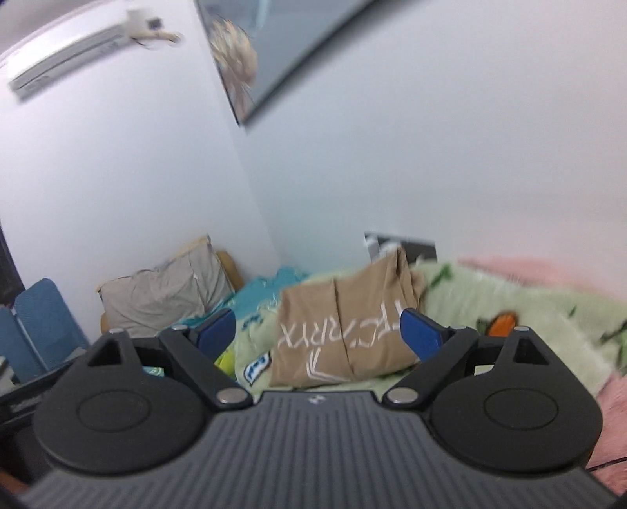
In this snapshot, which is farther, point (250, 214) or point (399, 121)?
point (250, 214)

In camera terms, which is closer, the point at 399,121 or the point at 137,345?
the point at 137,345

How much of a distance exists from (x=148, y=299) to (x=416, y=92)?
4.493ft

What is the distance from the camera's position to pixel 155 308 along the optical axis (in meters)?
1.212

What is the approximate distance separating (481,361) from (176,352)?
0.097 m

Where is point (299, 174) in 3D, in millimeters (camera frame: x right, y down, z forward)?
(-83, -302, 1182)

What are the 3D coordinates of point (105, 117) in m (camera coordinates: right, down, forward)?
(-1.186, -0.721, 1.178)

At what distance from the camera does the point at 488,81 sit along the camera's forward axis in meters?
0.463

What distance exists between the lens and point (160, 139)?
1.364 meters

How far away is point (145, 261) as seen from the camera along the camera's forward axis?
1.381m

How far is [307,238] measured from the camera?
137.5 centimetres

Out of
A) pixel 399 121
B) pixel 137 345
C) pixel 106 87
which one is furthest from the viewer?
pixel 106 87

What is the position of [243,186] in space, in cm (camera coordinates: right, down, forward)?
(-44.0, -35.2, 162.6)

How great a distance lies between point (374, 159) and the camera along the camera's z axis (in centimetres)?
83.2

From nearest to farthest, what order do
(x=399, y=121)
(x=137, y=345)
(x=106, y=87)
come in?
(x=137, y=345), (x=399, y=121), (x=106, y=87)

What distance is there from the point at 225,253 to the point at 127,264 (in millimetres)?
566

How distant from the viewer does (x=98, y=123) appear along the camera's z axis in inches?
45.66

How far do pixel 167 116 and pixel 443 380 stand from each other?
1.754 m

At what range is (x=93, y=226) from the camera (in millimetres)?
1214

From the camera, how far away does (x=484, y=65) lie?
44.8 cm

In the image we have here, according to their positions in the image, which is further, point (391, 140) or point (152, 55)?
point (152, 55)

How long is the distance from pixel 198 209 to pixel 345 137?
99.5 centimetres

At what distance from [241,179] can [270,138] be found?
18.59 inches
